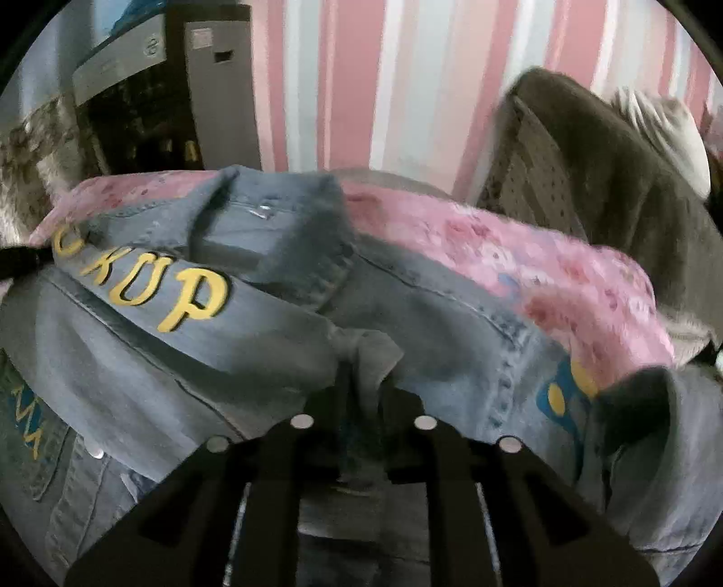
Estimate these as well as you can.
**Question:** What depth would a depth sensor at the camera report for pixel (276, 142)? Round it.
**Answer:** 0.69 m

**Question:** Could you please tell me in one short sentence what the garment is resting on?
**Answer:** It is resting on a pink, floral-patterned fabric surface.

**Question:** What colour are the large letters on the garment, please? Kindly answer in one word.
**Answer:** Yellow

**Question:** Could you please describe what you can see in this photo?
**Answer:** A garment with a collar and some raised lettering is spread out in front of a black two-jawed gripper, which seems to be pinching a fold of the fabric. Behind it are a dark, boxy object on the left and a brown, cushion-like item with some pale cloth on the right. The view has dark, rounded corners, as if seen through a wide lens.

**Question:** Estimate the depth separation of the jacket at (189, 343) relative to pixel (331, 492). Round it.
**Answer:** 0.03 m

